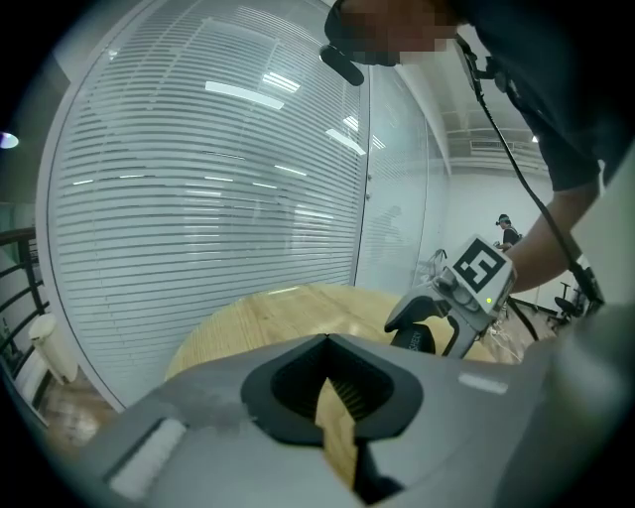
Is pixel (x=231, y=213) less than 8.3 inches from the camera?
No.
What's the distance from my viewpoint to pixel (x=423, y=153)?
Around 40.3 inches.
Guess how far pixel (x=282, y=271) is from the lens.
Around 18.4 inches.
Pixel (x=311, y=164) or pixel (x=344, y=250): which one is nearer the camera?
Pixel (x=311, y=164).
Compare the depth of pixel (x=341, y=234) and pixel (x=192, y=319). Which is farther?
Pixel (x=341, y=234).
